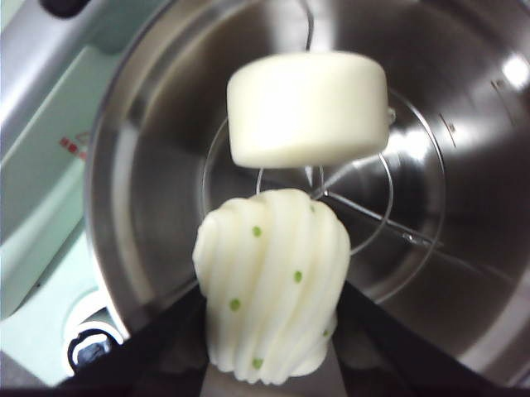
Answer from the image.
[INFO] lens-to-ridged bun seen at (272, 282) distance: 0.09 meters.
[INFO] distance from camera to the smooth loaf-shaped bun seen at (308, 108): 0.12 meters.
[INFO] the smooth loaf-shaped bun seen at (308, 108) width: 0.04 meters.
